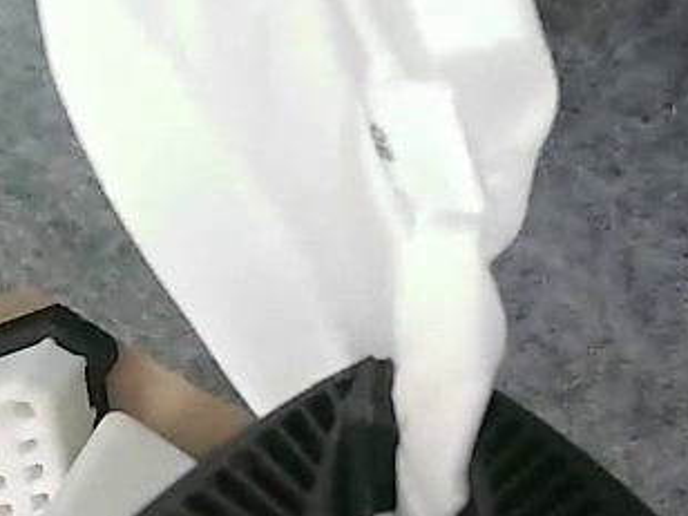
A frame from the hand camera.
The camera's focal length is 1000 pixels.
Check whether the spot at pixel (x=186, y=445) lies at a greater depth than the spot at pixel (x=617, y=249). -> Yes.
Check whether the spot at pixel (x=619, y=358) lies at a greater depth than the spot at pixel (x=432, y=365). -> Yes.
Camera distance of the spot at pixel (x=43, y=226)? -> About 0.216 meters.
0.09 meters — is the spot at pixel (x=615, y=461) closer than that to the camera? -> No.
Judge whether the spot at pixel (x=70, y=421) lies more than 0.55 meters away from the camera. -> No.
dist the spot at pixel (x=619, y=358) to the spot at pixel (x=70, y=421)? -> About 0.119 meters.
